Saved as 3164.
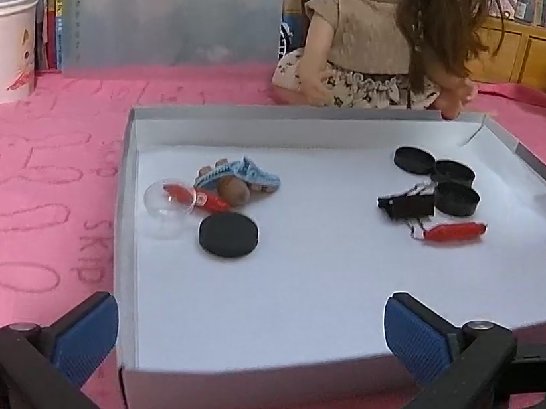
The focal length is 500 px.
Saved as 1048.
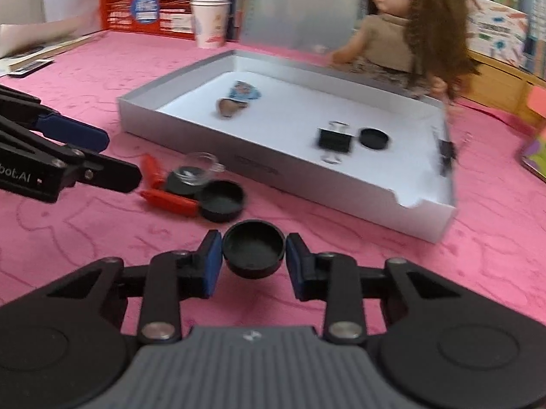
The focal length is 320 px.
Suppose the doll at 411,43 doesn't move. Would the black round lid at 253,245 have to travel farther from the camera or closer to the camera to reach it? Farther.
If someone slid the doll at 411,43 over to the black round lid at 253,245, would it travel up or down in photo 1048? Down.
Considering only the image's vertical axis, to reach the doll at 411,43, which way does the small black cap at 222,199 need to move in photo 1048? Up.
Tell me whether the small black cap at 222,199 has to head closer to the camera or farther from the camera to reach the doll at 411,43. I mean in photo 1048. Farther.
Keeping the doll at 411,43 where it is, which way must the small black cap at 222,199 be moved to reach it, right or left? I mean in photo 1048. Right.
